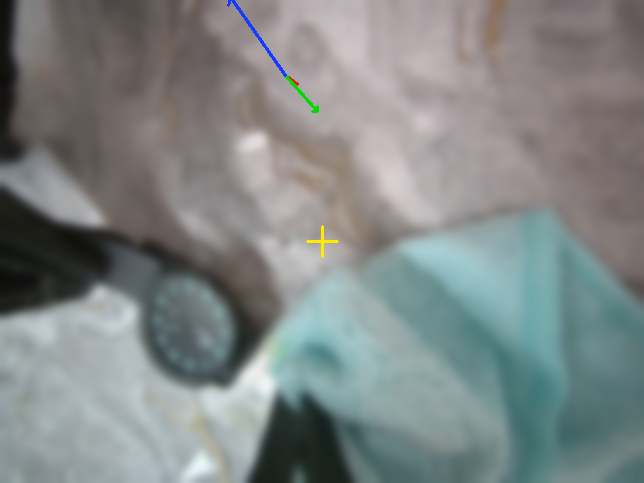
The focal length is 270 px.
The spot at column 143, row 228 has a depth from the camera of 11.3 centimetres.
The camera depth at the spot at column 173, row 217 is 11.1 centimetres.
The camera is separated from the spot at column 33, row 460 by 12.8 centimetres.
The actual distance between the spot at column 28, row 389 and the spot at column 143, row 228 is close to 10.6 centimetres.
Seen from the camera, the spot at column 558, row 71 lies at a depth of 9.0 centimetres.
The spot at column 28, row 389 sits 12.7 centimetres from the camera.
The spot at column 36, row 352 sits 12.5 centimetres from the camera.
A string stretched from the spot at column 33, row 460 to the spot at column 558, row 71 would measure 27.4 centimetres.
